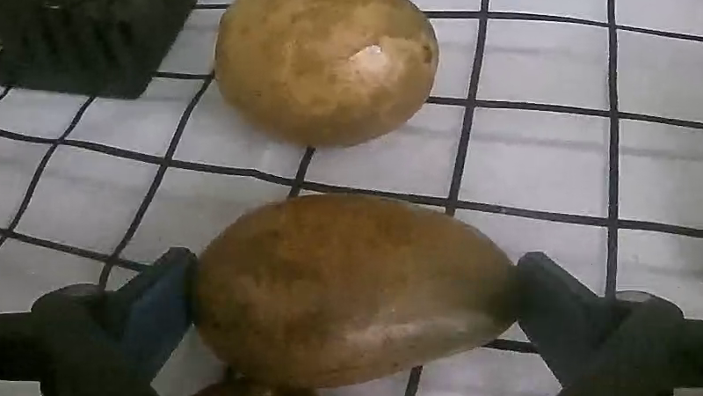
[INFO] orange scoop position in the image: Not in frame
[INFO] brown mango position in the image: 354,302
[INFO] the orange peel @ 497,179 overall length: No orange peel visible
